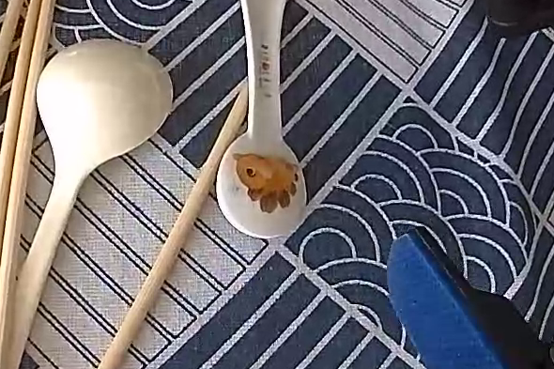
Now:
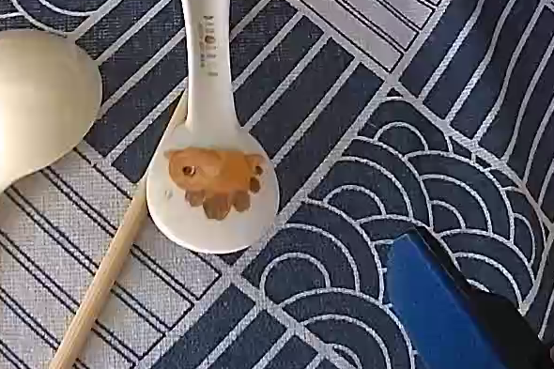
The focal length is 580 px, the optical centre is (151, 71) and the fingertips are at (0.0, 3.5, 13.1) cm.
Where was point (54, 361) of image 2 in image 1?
[129, 315]
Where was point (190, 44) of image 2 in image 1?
[251, 65]
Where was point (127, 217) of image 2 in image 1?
[192, 195]
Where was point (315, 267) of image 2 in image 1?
[344, 240]
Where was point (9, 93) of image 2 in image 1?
[96, 91]
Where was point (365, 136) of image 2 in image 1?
[386, 135]
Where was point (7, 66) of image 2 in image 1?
[93, 69]
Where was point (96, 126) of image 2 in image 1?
[167, 121]
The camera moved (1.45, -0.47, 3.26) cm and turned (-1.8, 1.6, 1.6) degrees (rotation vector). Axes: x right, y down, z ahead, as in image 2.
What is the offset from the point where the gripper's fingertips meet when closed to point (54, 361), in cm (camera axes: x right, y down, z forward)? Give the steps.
In image 1: (129, 315)
Lens distortion: too large to triangulate
Depth ≈ 12.5 cm
Right of the camera ≈ -2.3 cm
Down from the camera ≈ 7.0 cm
Offset = (right, down, depth) − fingertips = (-2.3, 7.0, 12.5) − (0.0, 3.5, 13.1) = (-2.3, 3.5, -0.6) cm
Between the fingers? no
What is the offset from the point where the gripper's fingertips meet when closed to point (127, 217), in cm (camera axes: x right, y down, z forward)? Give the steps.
In image 1: (192, 195)
Lens distortion: small
With the camera's turn undone = (192, 195) rotated by (1.8, -1.6, -1.6) degrees = (179, 175)
Parallax in x = 179 − 127 = 52 px
Pixels from centre = 179 − 151 = 28 px
Depth = (focal length × move right − pixels from centre × move ahead) ÷ parallax = (580 × 1.45 − 28 × 3.26) ÷ 52 = (841 − 91.28) ÷ 52 = 749.72 ÷ 52 = 14.4 cm
Right of the camera = (x − centre x) × depth ÷ focal length = (127 − 151) × 14.4 ÷ 580 = -0.6 cm
Down from the camera = (y − centre y) × depth ÷ focal length = (217 − 71) × 14.4 ÷ 580 = 3.6 cm
Offset = (right, down, depth) − fingertips = (-0.6, 3.6, 14.4) − (0.0, 3.5, 13.1) = (-0.6, 0.1, 1.3) cm
Between the fingers? maybe
